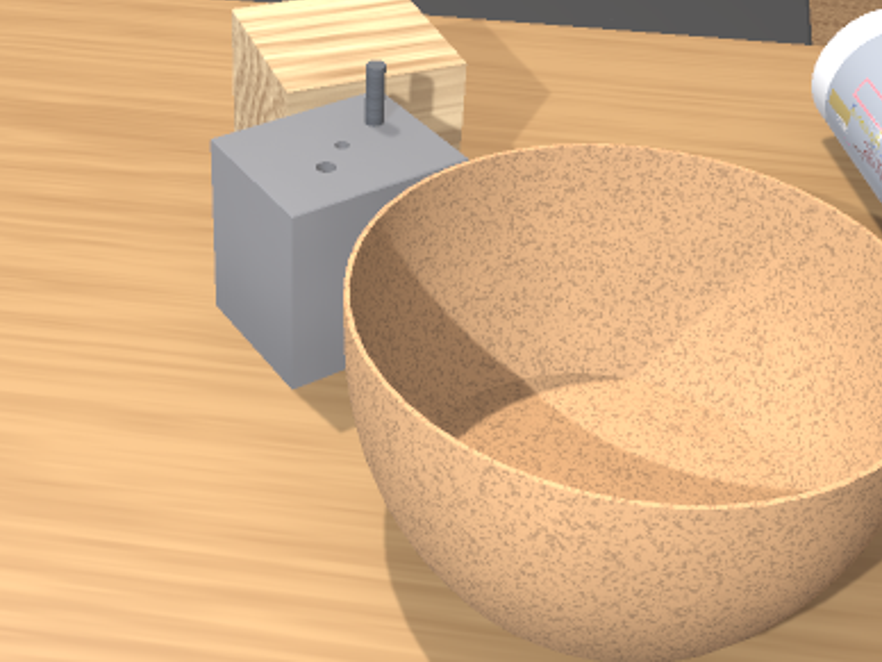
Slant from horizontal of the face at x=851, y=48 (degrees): 51
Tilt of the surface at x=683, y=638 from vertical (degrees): 21
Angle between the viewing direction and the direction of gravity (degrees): 52
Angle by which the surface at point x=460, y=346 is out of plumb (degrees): 24
